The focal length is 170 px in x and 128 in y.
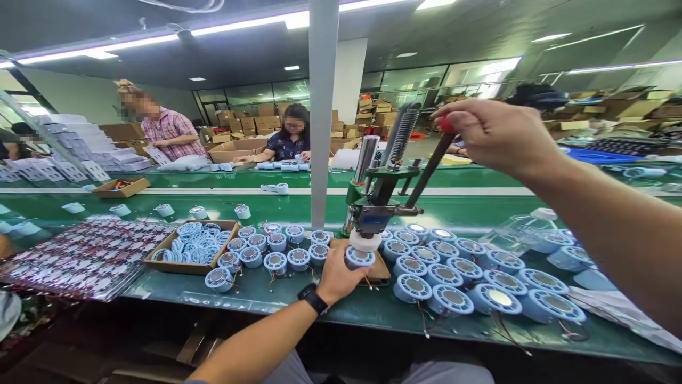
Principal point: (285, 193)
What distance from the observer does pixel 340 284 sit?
323 millimetres

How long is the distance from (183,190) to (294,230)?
0.820 meters

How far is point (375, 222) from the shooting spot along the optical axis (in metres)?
0.314

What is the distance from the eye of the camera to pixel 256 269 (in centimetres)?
46.1

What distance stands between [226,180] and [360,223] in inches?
50.36

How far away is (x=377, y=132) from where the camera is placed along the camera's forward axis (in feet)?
16.228

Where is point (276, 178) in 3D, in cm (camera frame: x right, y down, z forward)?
(-6.8, -14.5, 123.1)

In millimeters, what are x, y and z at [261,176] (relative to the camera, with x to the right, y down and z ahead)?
(-192, -174, 1283)

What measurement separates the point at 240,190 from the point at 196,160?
797mm

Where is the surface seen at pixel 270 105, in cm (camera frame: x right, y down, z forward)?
(-45.6, -332.0, 479.2)

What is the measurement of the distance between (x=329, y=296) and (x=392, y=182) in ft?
0.960

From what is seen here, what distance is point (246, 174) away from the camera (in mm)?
1317

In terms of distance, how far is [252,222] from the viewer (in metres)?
0.712

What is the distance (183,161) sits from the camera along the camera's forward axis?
1405 mm

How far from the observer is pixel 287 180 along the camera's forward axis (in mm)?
1173

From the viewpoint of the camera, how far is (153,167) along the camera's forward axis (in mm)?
1650

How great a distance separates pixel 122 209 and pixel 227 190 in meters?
0.485
